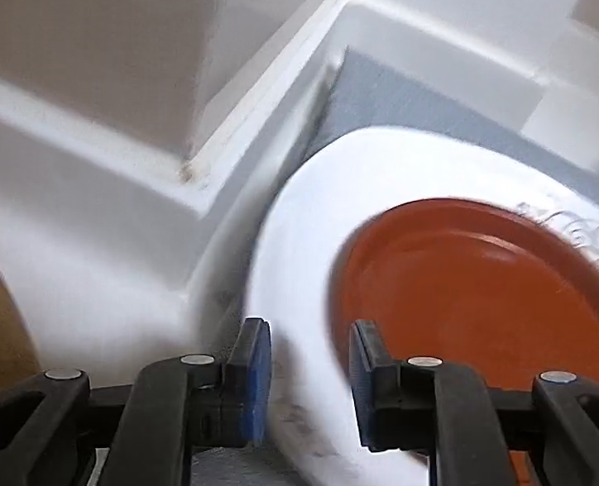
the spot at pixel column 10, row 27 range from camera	7.8 inches
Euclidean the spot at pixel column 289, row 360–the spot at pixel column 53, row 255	4.4 inches
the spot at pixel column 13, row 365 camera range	7.5 inches
